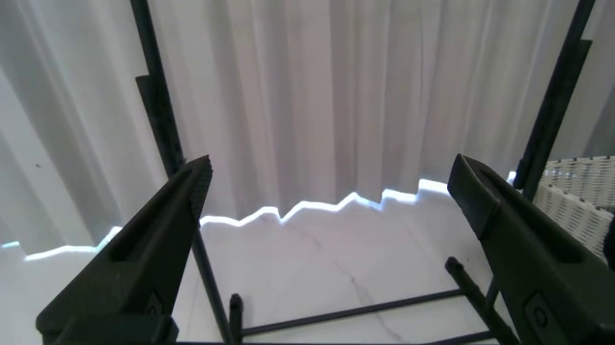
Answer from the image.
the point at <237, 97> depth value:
46.2 inches.
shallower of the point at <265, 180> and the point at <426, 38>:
The point at <426, 38>.
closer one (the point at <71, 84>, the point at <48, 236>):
The point at <71, 84>.
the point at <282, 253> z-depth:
46.3 inches.
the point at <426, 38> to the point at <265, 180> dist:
33.3 inches.
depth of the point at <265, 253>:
46.5 inches.
